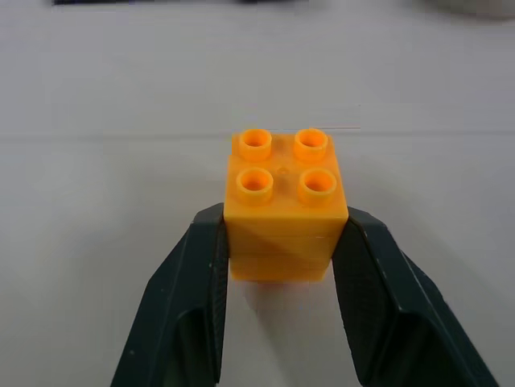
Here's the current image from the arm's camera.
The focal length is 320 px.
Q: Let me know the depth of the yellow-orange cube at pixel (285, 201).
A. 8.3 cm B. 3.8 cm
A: A.
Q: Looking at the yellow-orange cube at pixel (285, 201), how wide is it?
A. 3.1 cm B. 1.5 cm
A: A.
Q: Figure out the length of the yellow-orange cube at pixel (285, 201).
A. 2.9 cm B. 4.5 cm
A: B.
